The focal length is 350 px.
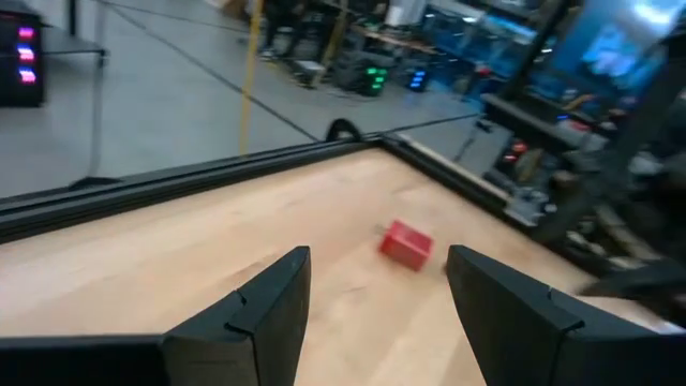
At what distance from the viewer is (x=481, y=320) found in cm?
8.5

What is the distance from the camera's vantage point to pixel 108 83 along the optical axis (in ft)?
7.88

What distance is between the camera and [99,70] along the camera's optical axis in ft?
8.30

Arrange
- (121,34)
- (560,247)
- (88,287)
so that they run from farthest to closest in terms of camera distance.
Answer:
(121,34) > (560,247) > (88,287)

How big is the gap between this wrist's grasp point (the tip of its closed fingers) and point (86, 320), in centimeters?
21.9

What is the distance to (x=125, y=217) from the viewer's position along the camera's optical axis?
309mm

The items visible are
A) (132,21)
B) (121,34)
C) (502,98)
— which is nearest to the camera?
(502,98)

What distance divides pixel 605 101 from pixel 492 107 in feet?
1.02

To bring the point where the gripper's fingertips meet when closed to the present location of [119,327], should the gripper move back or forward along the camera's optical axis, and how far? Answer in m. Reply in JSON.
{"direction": "forward", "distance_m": 0.116}

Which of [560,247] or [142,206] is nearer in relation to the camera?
[142,206]

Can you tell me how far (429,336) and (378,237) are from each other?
14.2cm

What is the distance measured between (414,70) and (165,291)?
5614mm

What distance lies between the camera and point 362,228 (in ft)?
1.44

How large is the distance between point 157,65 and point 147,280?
335.8 centimetres

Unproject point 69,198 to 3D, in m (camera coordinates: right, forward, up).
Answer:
(-0.225, 0.280, -0.002)

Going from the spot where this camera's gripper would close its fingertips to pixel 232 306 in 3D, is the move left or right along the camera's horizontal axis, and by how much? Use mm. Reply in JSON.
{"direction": "left", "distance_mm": 32}

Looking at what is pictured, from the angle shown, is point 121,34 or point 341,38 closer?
point 121,34

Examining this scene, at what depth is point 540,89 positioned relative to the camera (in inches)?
39.77

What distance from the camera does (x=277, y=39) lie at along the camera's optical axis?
445.4 cm

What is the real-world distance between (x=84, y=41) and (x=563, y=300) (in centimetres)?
333.0

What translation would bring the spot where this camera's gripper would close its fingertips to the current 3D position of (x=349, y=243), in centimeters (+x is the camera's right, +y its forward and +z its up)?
(-0.5, 29.2, -3.6)

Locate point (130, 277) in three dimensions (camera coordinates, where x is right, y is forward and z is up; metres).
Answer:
(-0.163, 0.260, -0.061)

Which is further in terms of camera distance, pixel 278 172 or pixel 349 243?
pixel 278 172

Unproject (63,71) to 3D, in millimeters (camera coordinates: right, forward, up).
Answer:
(-1902, 2318, 845)

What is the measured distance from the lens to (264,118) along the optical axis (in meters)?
2.90

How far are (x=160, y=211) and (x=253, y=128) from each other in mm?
2442

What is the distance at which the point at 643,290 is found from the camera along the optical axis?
0.29 m
